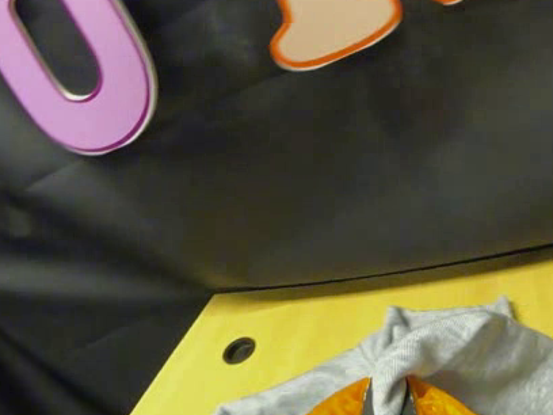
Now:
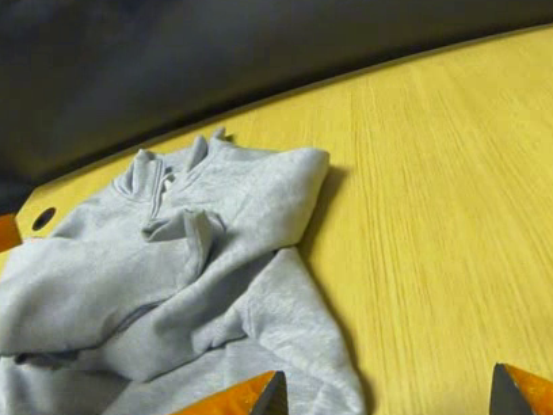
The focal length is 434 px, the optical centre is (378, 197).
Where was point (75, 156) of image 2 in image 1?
[280, 283]
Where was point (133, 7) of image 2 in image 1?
[403, 126]
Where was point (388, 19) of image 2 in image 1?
out of view
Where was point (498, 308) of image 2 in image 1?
out of view
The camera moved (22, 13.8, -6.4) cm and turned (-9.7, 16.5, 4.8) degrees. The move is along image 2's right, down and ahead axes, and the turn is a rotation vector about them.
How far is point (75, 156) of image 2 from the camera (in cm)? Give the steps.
Match in image 1: (280, 283)
Lens distortion: too large to triangulate
Depth by eye ≈ 59.9 cm
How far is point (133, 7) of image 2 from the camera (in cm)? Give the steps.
Match in image 1: (403, 126)
Lens distortion: too large to triangulate
Depth by eye ≈ 45.8 cm
